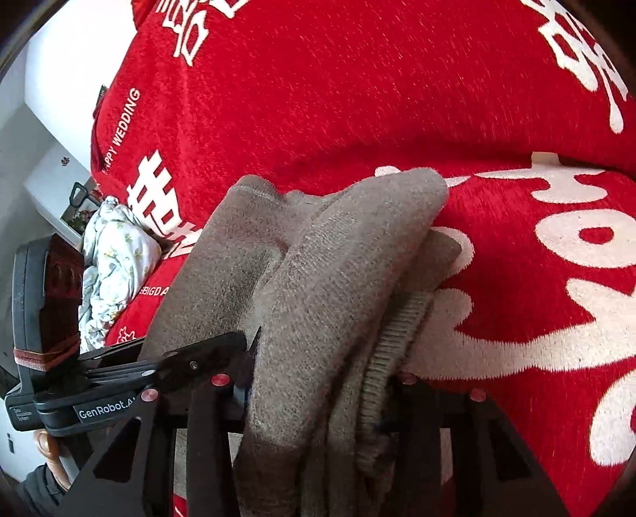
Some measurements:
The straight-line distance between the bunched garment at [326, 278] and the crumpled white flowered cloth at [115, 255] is 74.8 cm.
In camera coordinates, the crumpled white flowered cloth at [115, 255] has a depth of 55.1 cm.
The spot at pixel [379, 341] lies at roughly 9.4 cm from the camera.
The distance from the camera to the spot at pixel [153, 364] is 9.9 cm.
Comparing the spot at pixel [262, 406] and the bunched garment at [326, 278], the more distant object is the bunched garment at [326, 278].
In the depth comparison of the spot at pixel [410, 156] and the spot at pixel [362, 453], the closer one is the spot at pixel [362, 453].
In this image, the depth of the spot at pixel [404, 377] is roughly 8.4 cm.
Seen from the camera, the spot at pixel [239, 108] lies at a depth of 24.5 cm.
